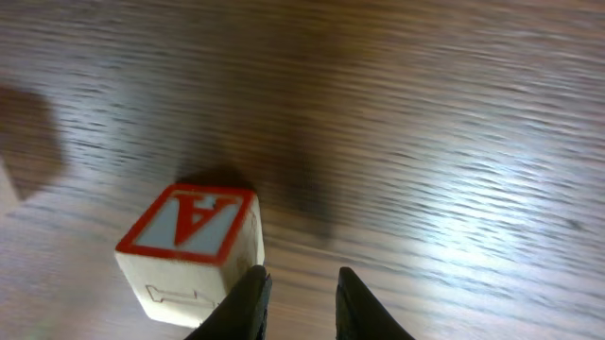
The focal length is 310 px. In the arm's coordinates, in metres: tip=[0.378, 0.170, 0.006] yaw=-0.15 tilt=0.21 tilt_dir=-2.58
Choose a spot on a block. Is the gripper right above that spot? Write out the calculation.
Block: at (190, 246)
Going straight down, the gripper lands at: (306, 247)
Offset right in the picture ≈ -0.026 m
Offset up in the picture ≈ 0.022 m
Picture right, in the arm's axes = (cos(yaw), sin(yaw)) = (cos(-0.15), sin(-0.15)) = (0.989, -0.149)
Picture up, in the arm's axes = (-sin(yaw), cos(yaw)) = (0.149, 0.989)
Move = offset right × picture right + offset up × picture up = -0.026 × (0.989, -0.149) + 0.022 × (0.149, 0.989) = (-0.022, 0.026) m
Target = tip + move = (0.378, 0.170) + (-0.022, 0.026) = (0.356, 0.196) m
Length of the move = √((-0.022)² + 0.026²) = 0.034 m
Lined up (within 0.02 m)? 0.034 ≥ 0.02, so no
